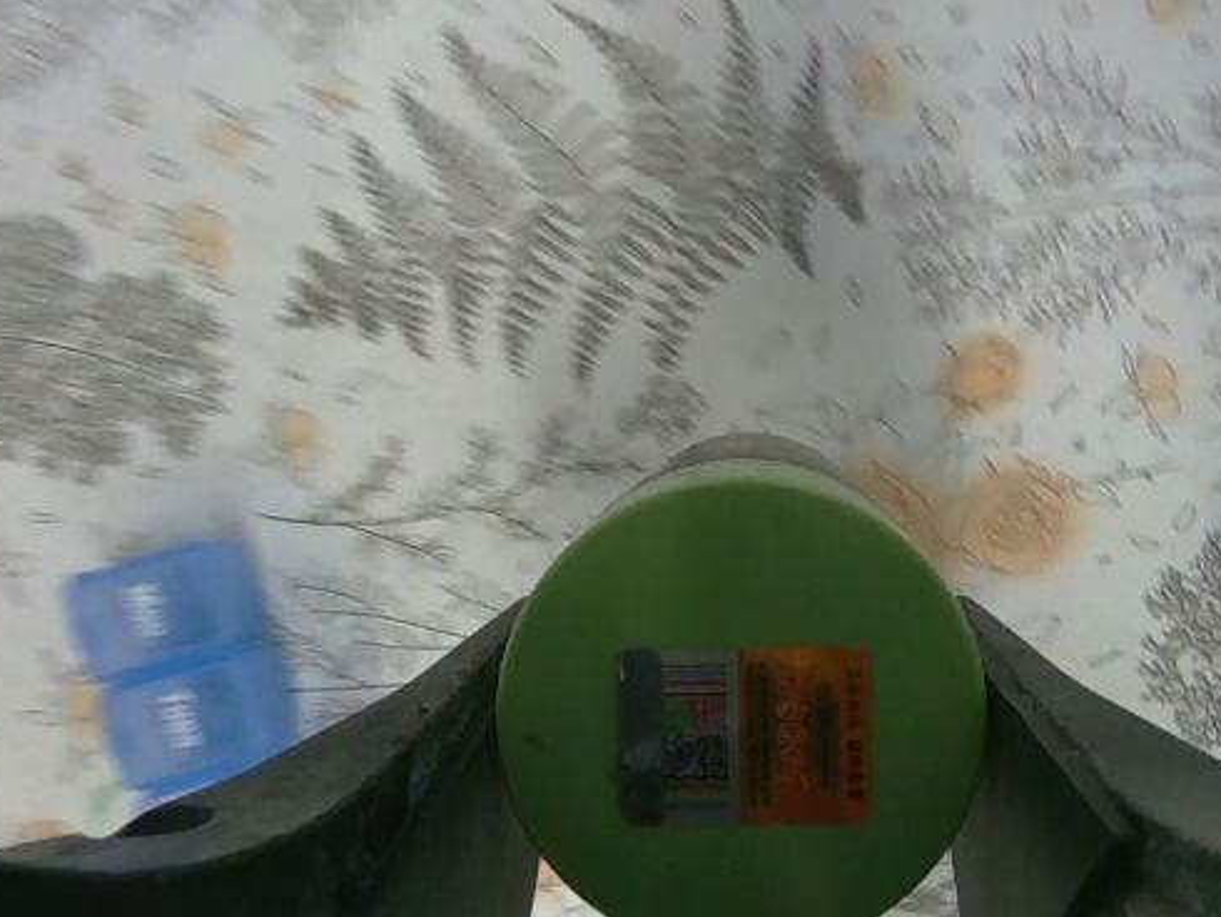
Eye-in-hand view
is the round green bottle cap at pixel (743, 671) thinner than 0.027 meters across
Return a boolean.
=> false
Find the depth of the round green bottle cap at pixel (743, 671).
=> about 10.9 centimeters
